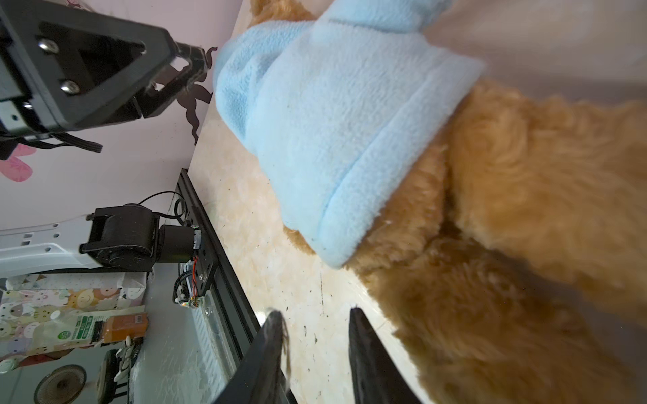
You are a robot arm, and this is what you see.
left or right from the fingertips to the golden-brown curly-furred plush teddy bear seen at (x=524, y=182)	Right.
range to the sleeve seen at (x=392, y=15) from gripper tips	5 inches.
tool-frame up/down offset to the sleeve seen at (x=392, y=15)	4 inches up.
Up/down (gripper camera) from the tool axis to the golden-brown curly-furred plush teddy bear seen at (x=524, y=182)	Up.
